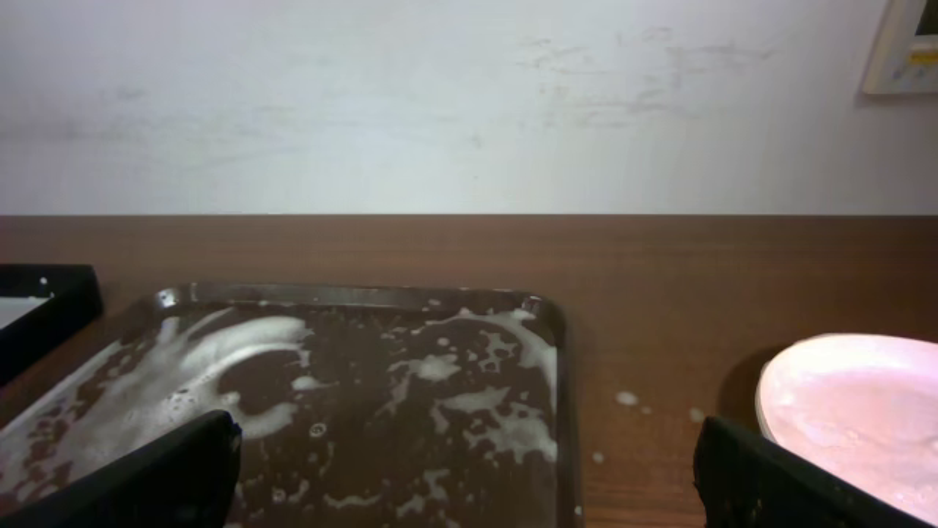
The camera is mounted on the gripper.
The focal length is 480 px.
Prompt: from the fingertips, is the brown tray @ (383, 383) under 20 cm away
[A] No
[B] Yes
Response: [A]

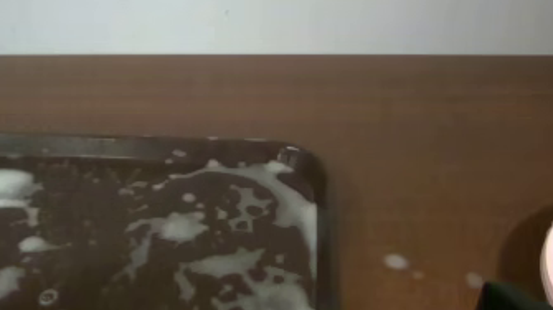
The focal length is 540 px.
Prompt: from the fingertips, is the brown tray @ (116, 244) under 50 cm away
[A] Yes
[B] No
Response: [A]

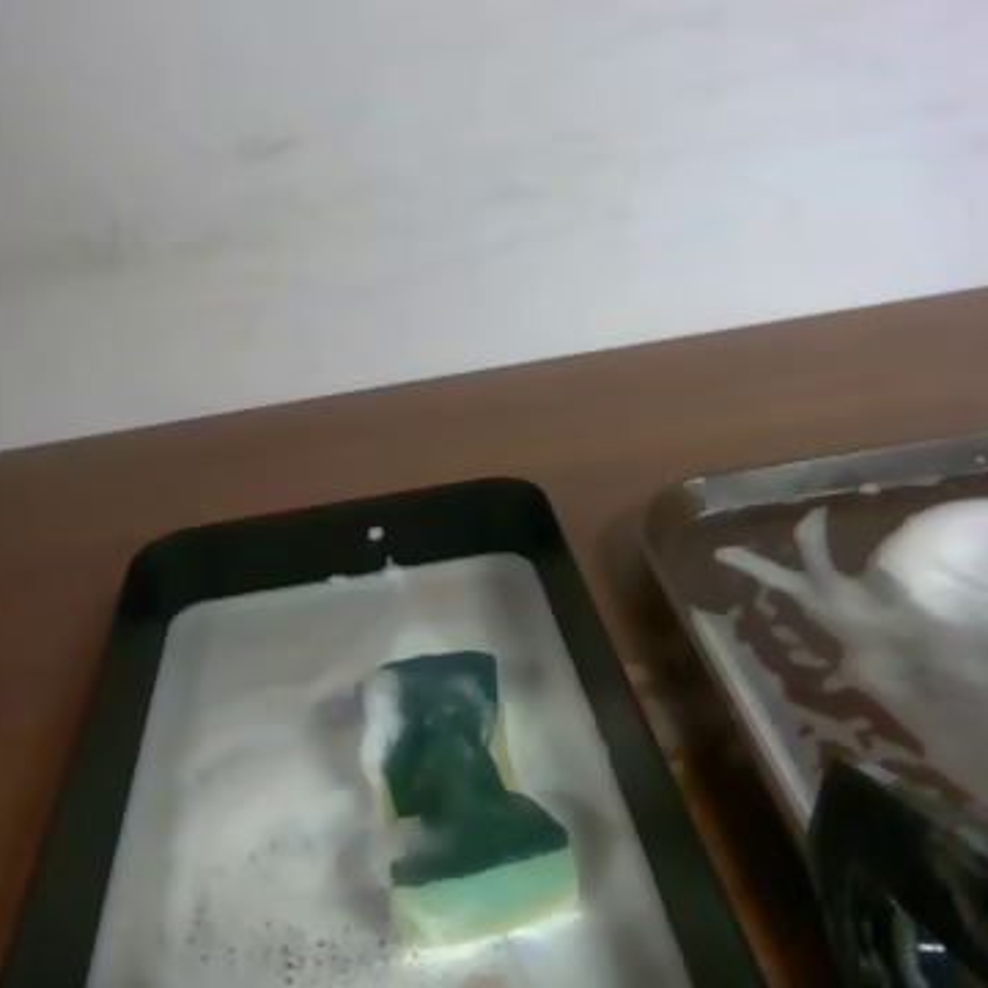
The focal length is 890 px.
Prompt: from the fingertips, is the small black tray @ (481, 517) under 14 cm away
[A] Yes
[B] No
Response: [B]

